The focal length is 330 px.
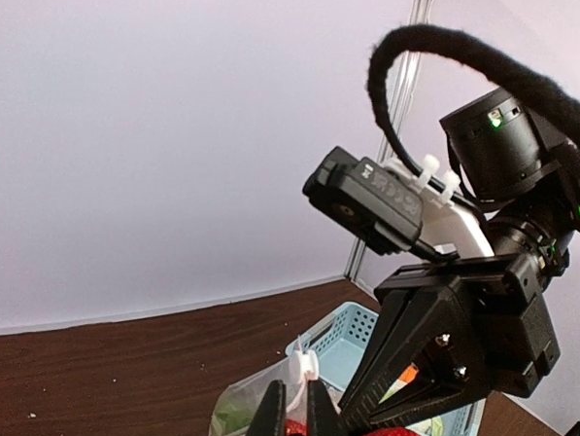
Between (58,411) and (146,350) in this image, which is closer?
(58,411)

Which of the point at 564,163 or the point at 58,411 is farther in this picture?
the point at 58,411

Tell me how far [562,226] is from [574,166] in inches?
1.53

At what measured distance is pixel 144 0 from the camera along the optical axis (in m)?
0.384

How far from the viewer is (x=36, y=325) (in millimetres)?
428

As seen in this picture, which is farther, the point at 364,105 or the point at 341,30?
the point at 364,105

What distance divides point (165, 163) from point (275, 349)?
370 mm

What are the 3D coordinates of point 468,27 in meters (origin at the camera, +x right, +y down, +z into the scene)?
(0.410, -0.440, 0.589)

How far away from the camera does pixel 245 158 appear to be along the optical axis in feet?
1.935

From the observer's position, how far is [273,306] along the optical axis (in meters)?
0.672

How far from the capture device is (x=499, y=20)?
0.522 m

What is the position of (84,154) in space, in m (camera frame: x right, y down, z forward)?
(-0.310, -0.097, 0.421)

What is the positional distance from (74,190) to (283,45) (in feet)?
1.434

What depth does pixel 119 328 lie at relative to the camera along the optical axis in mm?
494

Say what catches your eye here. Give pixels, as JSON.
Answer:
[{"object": "white slider", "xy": [302, 364]}]

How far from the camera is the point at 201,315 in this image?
0.590 m

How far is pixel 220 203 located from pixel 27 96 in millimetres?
380

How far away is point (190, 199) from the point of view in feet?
1.824
